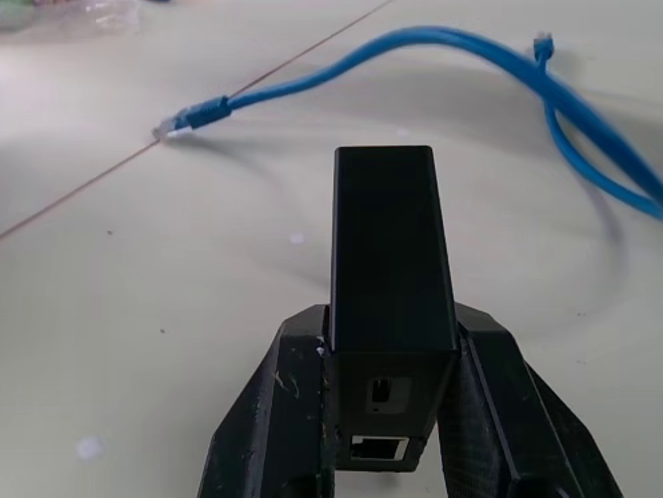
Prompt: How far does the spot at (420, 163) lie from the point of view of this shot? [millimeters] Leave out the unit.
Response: 97

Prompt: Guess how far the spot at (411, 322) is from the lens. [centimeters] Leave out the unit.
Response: 7.5

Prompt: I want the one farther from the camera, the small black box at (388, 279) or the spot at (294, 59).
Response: spot at (294, 59)

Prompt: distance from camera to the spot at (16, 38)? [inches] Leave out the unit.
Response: 15.1

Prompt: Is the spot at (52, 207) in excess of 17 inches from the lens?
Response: no

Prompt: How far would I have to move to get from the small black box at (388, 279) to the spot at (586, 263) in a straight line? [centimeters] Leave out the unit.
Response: 12.8

